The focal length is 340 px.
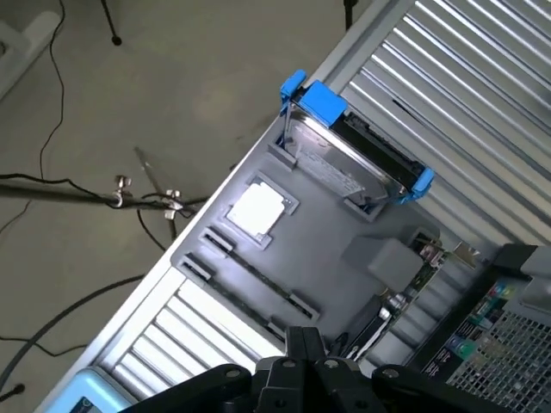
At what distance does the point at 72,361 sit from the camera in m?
1.192

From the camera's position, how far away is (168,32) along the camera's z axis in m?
1.258

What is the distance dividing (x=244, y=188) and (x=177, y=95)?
1.020 m

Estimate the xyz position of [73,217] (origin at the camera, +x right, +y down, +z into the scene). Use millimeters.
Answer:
(-733, 24, 1224)

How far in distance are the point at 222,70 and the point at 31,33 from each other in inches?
28.61

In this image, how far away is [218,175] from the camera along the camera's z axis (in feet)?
3.994

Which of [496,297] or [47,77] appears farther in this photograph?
[47,77]

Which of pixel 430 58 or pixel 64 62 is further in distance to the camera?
pixel 64 62

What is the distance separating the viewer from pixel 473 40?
382 mm

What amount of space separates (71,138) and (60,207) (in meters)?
0.260

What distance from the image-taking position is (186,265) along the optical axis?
13.47 inches

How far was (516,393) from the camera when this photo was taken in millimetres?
246

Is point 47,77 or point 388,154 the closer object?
point 388,154

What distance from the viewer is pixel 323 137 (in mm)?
221

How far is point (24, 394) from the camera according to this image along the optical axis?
1191 mm

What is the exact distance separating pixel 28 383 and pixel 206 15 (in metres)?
1.481

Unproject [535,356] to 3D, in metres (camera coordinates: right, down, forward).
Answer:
(0.197, 0.110, 0.252)

